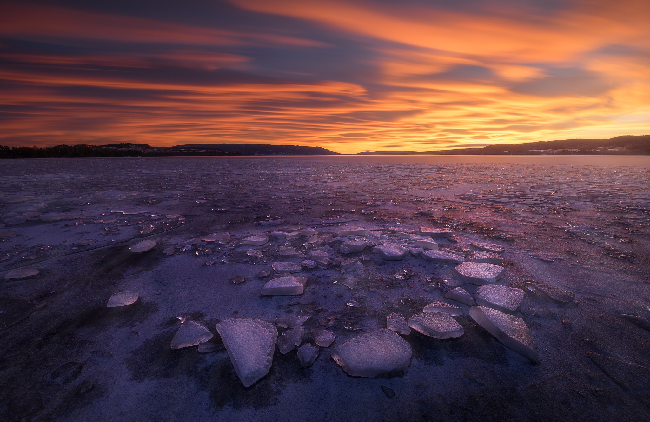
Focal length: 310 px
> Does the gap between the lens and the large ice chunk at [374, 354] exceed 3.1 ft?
yes
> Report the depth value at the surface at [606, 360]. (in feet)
about 4.3 ft
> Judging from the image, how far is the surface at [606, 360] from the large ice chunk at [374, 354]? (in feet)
about 3.3 ft
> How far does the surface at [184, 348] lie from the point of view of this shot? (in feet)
about 4.6 ft
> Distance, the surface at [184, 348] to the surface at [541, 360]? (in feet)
about 5.1 ft
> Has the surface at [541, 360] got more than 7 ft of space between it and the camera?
no
